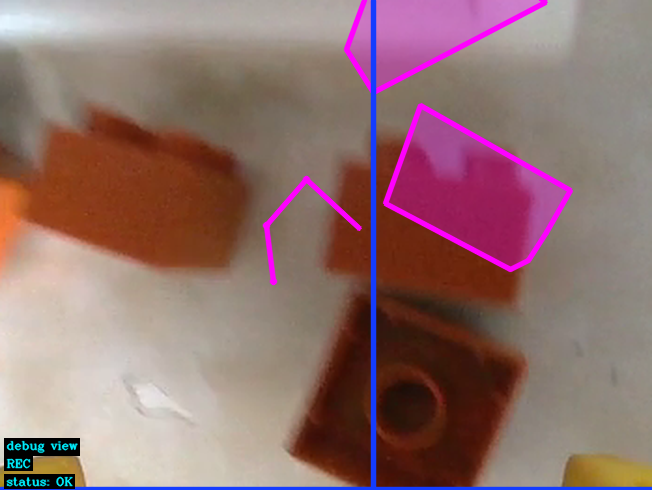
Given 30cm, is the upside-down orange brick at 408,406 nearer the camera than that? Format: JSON {"answer": true}
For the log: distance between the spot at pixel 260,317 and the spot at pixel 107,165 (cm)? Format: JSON {"answer_cm": 4.6}
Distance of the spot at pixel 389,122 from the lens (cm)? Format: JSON {"answer_cm": 15.0}
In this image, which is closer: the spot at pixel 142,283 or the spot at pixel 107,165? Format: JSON {"answer": "spot at pixel 107,165"}
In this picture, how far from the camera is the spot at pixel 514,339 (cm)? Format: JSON {"answer_cm": 14.3}
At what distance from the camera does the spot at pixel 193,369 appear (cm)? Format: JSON {"answer_cm": 15.8}
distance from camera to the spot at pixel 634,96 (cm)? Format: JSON {"answer_cm": 14.0}
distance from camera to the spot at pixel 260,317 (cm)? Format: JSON {"answer_cm": 15.5}
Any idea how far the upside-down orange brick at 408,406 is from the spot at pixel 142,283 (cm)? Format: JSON {"answer_cm": 6.7}
